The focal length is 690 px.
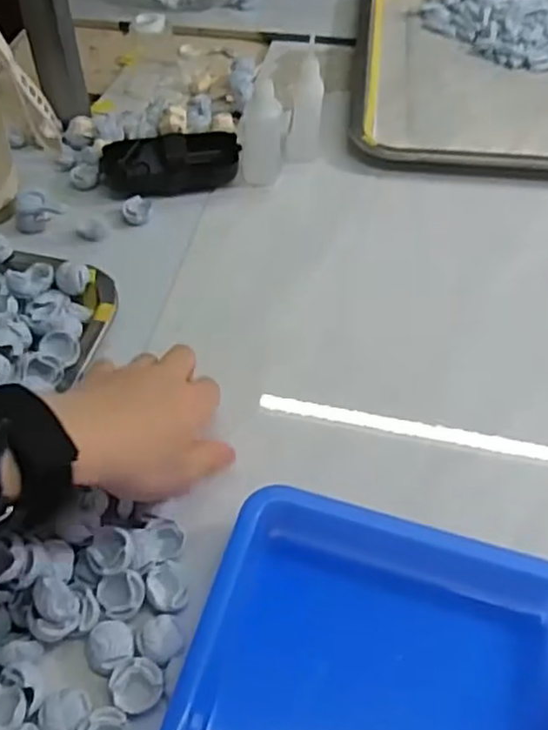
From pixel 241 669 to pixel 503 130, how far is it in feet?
1.665

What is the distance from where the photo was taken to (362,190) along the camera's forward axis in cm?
56.9

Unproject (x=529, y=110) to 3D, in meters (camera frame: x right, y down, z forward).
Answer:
(0.228, -0.228, 0.640)

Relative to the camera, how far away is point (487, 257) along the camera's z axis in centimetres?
51.4

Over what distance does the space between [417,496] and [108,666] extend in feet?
0.620

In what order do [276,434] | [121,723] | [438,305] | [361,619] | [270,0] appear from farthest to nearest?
[270,0] → [438,305] → [276,434] → [361,619] → [121,723]

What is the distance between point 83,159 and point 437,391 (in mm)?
348

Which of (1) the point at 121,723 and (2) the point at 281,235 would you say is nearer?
(1) the point at 121,723

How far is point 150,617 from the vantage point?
34.0 centimetres

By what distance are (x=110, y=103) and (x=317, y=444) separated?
434 millimetres

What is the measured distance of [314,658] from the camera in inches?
13.02

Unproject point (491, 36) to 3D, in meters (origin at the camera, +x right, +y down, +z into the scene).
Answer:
(0.213, -0.324, 0.700)

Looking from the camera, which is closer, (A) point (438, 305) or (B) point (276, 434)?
(B) point (276, 434)

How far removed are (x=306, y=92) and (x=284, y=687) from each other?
0.434m

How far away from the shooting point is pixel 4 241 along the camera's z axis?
483mm

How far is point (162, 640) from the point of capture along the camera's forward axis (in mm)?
326

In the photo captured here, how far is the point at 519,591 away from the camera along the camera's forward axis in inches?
13.59

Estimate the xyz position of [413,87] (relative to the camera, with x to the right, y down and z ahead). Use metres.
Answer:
(0.130, -0.260, 0.658)

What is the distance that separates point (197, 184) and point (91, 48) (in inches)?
12.16

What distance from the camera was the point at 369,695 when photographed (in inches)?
12.84

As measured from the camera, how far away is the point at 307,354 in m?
0.452

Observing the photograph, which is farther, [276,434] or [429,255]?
[429,255]

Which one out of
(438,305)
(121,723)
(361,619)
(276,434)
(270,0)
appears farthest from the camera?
(270,0)
